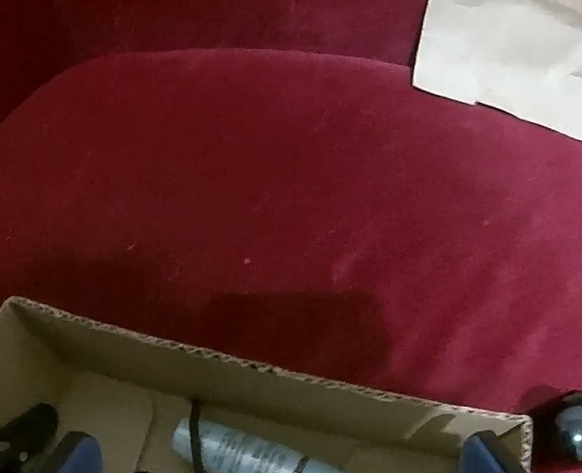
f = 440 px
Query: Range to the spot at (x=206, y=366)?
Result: about 15 centimeters
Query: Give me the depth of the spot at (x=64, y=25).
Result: about 41 centimeters
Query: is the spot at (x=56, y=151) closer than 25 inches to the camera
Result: yep
